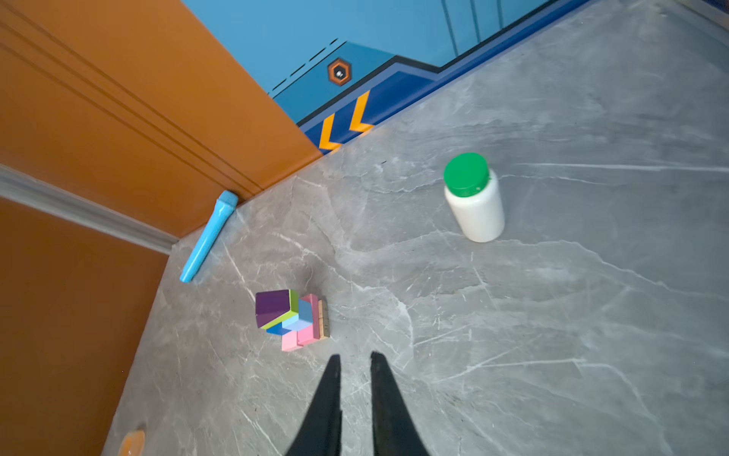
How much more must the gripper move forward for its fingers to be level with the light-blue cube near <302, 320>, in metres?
0.188 m.
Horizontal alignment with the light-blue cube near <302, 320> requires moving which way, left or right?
Left.
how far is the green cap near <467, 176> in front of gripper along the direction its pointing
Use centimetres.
16.8 cm.
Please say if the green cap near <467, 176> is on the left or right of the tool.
Right.
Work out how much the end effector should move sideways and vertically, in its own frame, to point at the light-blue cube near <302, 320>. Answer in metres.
0.069 m to the left, 0.177 m down.
